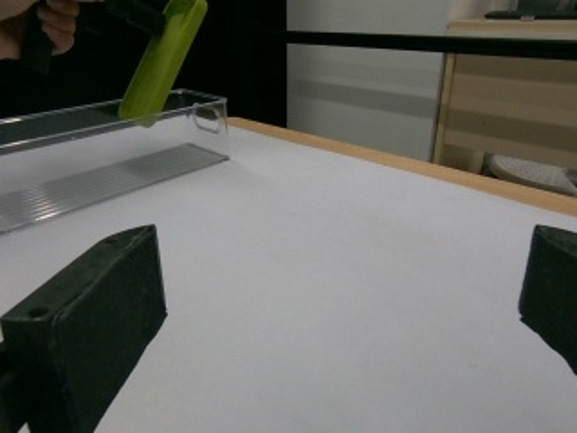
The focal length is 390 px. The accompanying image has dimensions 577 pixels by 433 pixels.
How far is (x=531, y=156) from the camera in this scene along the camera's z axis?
1.270 metres

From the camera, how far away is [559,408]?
17.5 cm

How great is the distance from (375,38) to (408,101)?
0.385 meters

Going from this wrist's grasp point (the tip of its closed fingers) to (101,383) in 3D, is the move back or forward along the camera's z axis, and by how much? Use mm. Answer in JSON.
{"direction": "back", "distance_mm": 43}

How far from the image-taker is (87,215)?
36.5 centimetres

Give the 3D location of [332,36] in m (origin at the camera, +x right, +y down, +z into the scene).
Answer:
(0.141, -0.570, 1.235)

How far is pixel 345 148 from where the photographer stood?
1.886 ft

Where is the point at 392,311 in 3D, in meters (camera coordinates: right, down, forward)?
(0.064, 0.058, 0.238)

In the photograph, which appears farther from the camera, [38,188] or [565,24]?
[565,24]

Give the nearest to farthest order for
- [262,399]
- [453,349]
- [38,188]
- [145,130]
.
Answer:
[262,399]
[453,349]
[38,188]
[145,130]

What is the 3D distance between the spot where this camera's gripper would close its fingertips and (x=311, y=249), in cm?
19.1

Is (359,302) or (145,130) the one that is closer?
(359,302)

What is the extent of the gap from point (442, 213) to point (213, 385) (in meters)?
0.245

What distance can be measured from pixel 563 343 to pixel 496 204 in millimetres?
312

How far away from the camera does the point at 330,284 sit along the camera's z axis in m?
0.264

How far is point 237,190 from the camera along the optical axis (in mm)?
404

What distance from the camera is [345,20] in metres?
1.494

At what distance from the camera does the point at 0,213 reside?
0.331 metres

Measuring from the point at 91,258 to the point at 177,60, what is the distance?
384 millimetres

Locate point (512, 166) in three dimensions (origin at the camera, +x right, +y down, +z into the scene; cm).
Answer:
(103.0, -22.8, 174.6)

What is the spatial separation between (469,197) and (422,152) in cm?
120.3

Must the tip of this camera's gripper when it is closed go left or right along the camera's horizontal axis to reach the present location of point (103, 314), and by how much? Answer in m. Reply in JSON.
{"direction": "left", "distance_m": 0.046}

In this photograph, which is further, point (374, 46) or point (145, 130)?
point (374, 46)

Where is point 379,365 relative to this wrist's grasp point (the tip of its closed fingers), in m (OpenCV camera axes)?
(0.034, 0.071, 0.090)

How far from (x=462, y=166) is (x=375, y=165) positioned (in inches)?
56.20

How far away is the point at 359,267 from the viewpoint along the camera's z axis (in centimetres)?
27.9

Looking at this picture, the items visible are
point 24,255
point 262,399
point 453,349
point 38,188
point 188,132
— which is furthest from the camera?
point 188,132
